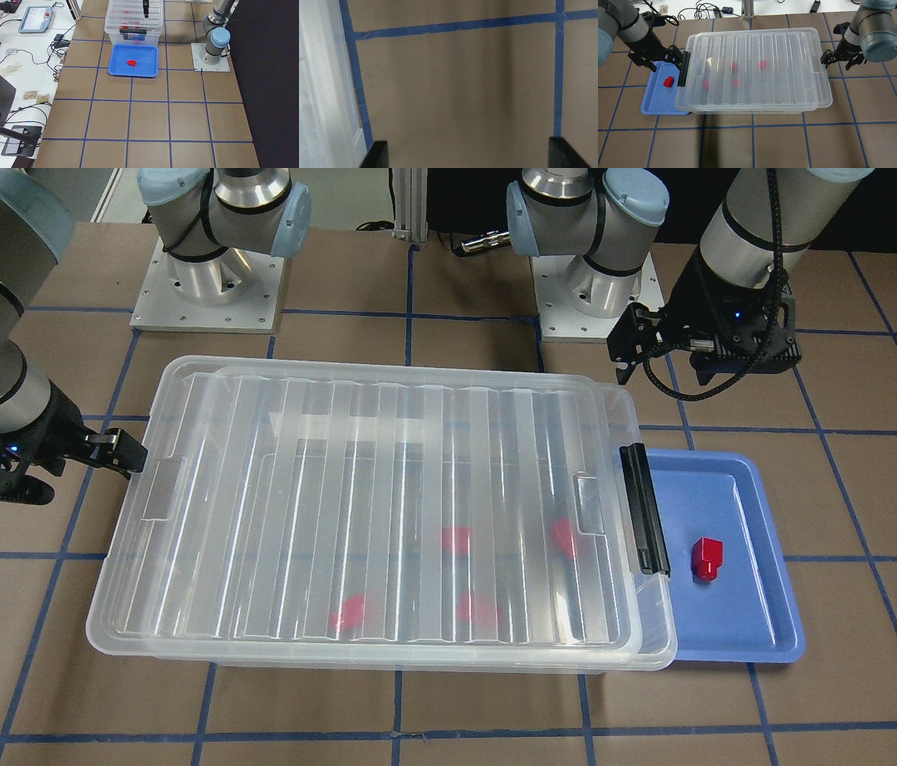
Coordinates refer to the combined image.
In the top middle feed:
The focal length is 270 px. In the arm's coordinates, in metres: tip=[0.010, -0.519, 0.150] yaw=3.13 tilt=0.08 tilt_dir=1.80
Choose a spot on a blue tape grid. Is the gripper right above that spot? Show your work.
Blue tape grid: at (457, 26)
Spot straight below the gripper: (454, 71)
Error right in the image ≈ 0.004 m
Error up in the image ≈ 0.055 m
Image right, in the arm's axes = (cos(yaw), sin(yaw)) = (cos(3.13), sin(3.13)) = (-1.000, 0.012)
Image up, in the arm's axes = (-sin(yaw), cos(yaw)) = (-0.012, -1.000)
Move = error right × image right + error up × image up = 0.004 × (-1.000, 0.012) + 0.055 × (-0.012, -1.000) = (-0.005, -0.055) m
Goal = tip + move = (0.010, -0.519) + (-0.005, -0.055) = (0.005, -0.574) m
Length of the move = √((-0.005)² + (-0.055)²) = 0.055 m
Lined up (within 0.02 m)? 0.055 ≥ 0.02, so no
